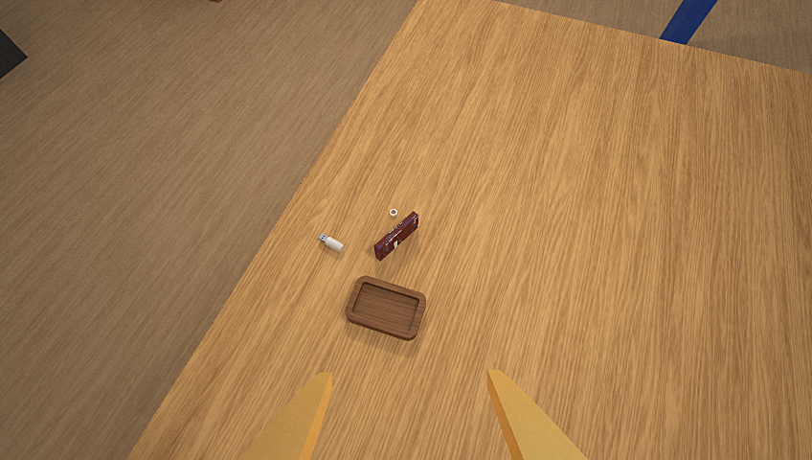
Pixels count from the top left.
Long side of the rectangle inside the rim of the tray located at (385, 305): 73 mm
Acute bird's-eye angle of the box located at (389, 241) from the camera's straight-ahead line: 44°
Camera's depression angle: 62°
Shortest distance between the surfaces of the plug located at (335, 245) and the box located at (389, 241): 43 mm
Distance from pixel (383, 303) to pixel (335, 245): 98 mm
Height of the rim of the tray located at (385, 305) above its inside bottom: 8 mm
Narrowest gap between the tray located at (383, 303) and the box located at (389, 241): 29 mm
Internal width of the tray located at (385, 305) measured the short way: 41 mm
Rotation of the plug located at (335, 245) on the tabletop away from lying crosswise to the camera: 31°
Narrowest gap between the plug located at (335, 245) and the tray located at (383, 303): 48 mm
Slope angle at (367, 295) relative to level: 0°
